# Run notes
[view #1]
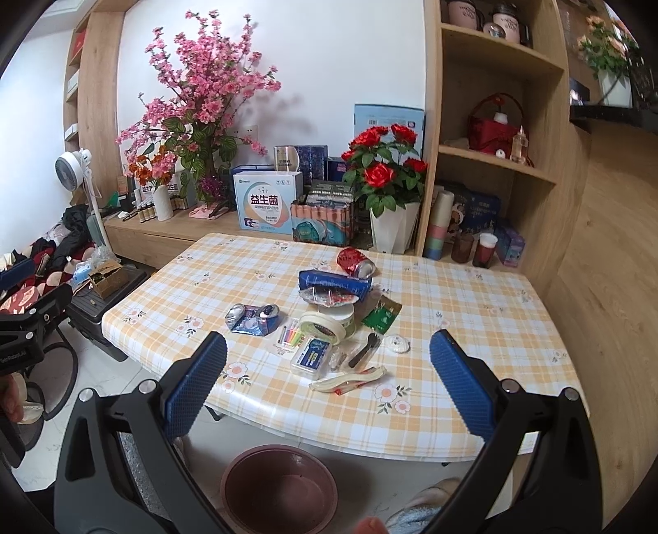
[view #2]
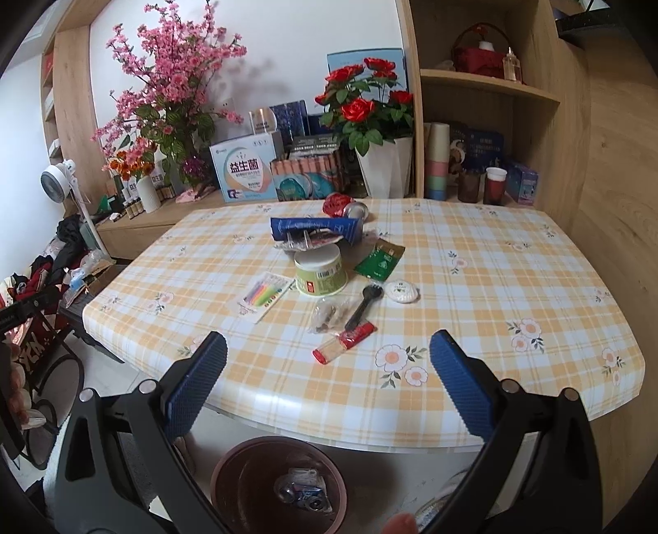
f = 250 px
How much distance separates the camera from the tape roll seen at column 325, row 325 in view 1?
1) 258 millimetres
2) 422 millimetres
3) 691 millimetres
2)
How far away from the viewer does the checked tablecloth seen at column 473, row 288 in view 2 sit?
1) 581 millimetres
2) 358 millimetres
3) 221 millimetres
2)
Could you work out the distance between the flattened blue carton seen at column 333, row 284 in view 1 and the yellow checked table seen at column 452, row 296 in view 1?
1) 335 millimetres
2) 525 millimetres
1)
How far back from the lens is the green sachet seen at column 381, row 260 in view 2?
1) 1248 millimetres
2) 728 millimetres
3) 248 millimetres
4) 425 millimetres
4)
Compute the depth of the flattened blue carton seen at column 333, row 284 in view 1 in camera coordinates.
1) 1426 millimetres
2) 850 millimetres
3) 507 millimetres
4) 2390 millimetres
3)
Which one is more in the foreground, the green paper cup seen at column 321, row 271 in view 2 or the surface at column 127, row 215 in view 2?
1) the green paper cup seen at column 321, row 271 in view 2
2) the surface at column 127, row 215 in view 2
1)
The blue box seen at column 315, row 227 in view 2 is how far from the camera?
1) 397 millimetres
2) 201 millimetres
1)
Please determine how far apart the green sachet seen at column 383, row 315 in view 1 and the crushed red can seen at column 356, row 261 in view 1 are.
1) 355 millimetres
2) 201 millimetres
2)
